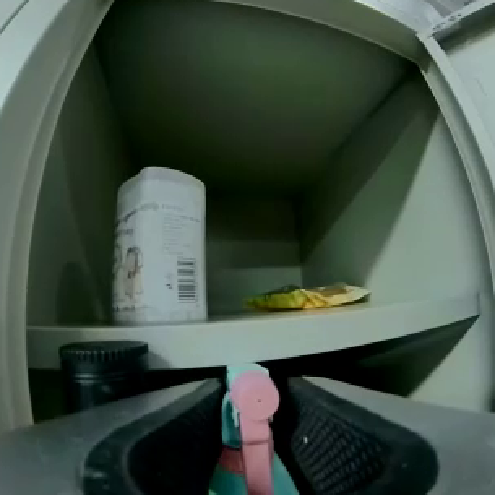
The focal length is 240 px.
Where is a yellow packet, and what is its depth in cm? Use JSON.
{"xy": [307, 299], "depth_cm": 28.0}
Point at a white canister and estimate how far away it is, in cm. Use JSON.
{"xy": [159, 245], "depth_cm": 11.5}
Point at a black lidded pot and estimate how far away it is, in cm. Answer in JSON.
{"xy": [101, 370], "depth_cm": 7.2}
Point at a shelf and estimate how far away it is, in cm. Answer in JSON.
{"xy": [265, 331], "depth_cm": 11.4}
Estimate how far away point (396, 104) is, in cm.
23.1
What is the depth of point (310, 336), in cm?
11.9
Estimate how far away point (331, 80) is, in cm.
22.0
